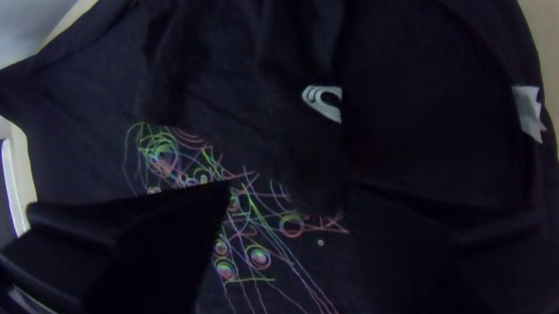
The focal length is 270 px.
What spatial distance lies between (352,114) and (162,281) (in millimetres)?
101

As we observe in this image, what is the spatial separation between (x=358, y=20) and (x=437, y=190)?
0.285 feet

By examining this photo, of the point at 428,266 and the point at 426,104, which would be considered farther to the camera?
the point at 426,104

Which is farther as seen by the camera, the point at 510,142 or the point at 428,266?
the point at 510,142

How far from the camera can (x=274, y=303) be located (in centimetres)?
14.3

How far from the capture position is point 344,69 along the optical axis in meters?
0.113

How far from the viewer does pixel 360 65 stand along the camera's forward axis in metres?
0.111

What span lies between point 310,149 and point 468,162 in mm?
75

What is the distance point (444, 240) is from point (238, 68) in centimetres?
11.6

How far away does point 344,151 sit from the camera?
0.389ft

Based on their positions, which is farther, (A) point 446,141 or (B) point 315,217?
(B) point 315,217

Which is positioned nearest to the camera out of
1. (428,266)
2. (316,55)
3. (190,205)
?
(428,266)

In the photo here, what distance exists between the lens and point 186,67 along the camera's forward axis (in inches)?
5.38

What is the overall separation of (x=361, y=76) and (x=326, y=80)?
0.053ft

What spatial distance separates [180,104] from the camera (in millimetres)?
143

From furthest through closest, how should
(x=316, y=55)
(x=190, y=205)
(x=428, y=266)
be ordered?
1. (x=316, y=55)
2. (x=190, y=205)
3. (x=428, y=266)

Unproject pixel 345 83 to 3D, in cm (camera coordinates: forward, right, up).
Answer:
(11.4, 3.0, 3.3)

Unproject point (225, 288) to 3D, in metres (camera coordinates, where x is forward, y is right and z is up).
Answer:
(0.154, -0.034, -0.086)

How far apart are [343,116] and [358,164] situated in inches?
0.90

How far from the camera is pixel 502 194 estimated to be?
94 millimetres

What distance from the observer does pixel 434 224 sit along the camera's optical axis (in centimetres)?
6.3

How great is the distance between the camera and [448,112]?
0.330ft

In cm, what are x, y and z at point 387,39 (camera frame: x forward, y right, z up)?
(10.5, 4.9, 5.2)
